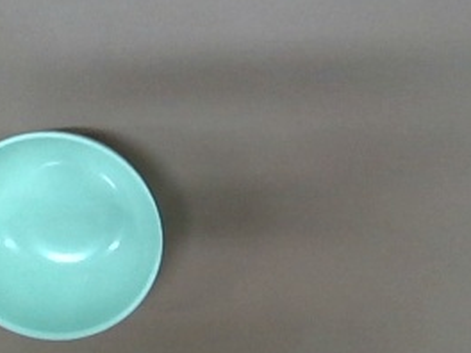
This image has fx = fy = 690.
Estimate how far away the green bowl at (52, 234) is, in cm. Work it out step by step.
Actual size ≈ 13.3 cm
Opposite edges: (52, 132), (52, 339)
Size in the image = 339 − 132 = 207 px
Depth = focal length × actual size ÷ size in the image = 690 × 13.3 ÷ 207 = 44.3 cm
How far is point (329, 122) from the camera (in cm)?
45.6
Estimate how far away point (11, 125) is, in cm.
46.1
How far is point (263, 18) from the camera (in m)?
0.440
